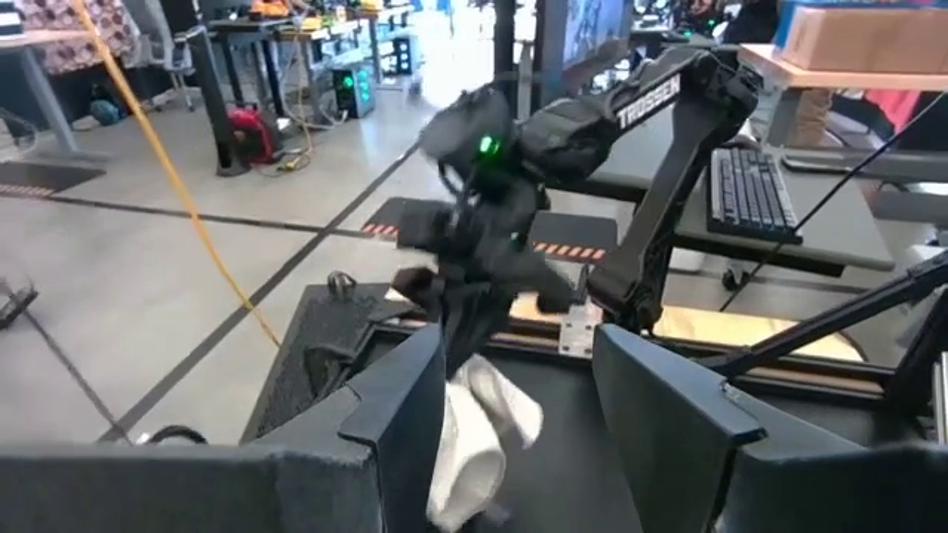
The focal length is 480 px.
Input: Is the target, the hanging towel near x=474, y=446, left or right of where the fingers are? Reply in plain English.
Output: The hanging towel near x=474, y=446 is positioned to the gripper's left.
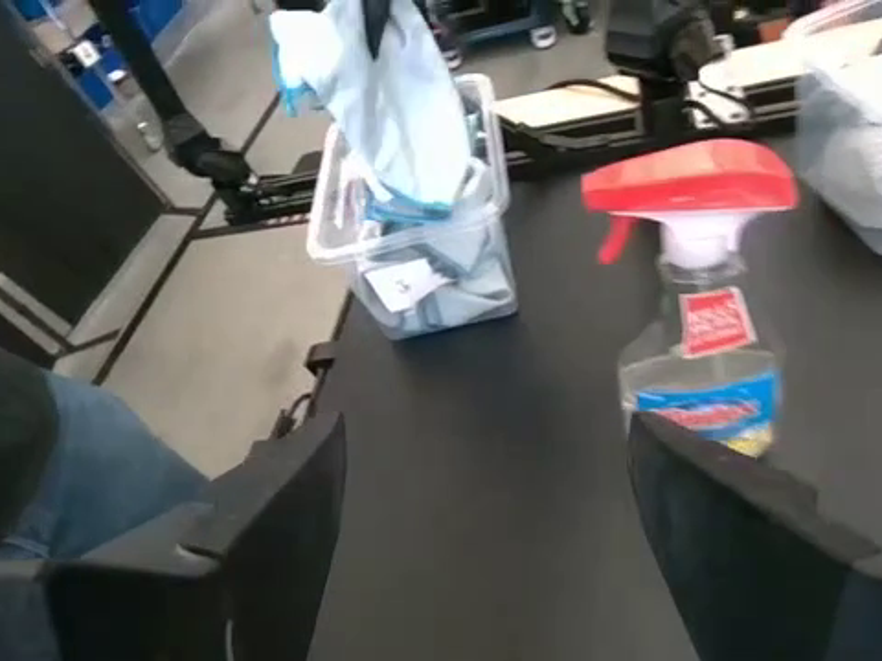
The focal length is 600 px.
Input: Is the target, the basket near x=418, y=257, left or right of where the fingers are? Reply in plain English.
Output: The basket near x=418, y=257 is positioned to the gripper's left.
